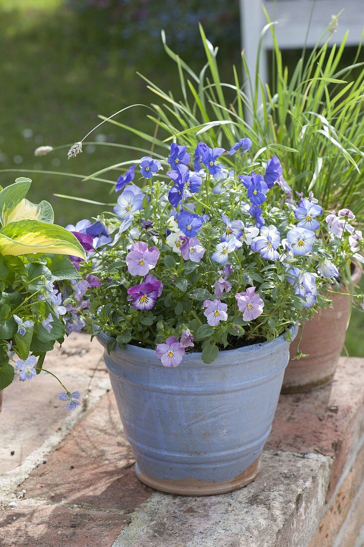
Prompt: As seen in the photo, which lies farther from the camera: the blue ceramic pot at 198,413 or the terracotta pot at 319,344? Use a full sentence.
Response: Between the blue ceramic pot at 198,413 and the terracotta pot at 319,344, the greater distance from the camera belongs to the terracotta pot.

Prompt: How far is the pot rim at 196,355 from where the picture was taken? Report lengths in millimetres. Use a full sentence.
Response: Measured from the camera, the pot rim at 196,355 is 1092 millimetres away.

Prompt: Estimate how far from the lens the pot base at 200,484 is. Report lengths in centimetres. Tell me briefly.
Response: The pot base at 200,484 sits 117.0 centimetres from the camera.

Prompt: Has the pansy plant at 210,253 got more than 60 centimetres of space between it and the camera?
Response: yes

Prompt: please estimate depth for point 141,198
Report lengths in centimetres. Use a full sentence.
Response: In this image, the depth of point 141,198 is roughly 112.4 centimetres.

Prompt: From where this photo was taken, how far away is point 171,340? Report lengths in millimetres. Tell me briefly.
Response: The depth of point 171,340 is 1074 millimetres.

